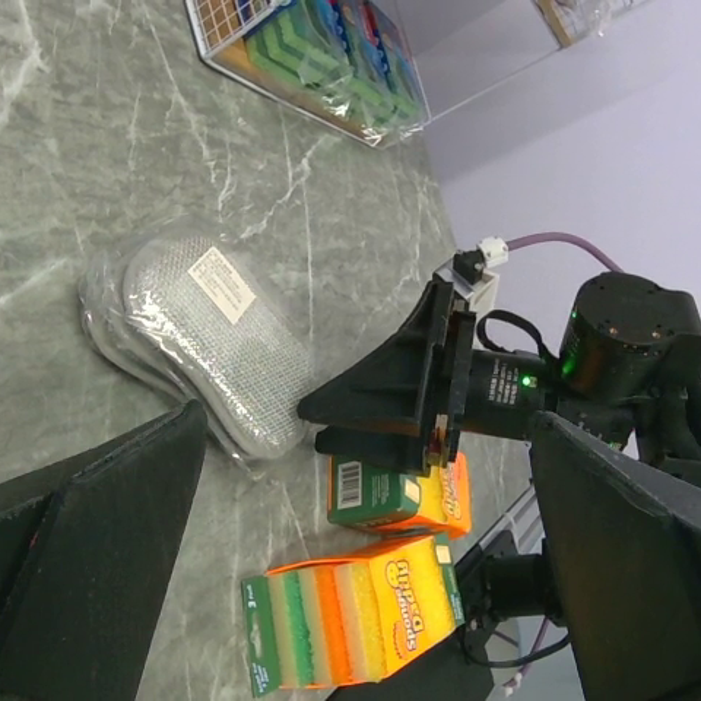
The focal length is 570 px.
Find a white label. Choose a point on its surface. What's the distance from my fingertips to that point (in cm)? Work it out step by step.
Where the fingertips would meet: pixel (365, 422), depth ≈ 14.9 cm
White label: pixel (212, 270), depth ≈ 33.1 cm
Forward = object depth - fingertip depth = 33.1 - 14.9 = 18.2 cm
Right of the fingertips ≈ -9.6 cm
Down from the fingertips ≈ -6.6 cm
Straight-line distance = sqrt(forward^2 + right^2 + down^2) = sqrt(18.2^2 + (-9.6)^2 + (-6.6)^2) = 21.6 cm
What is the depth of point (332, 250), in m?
0.566
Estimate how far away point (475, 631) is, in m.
0.568
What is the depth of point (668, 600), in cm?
7.6
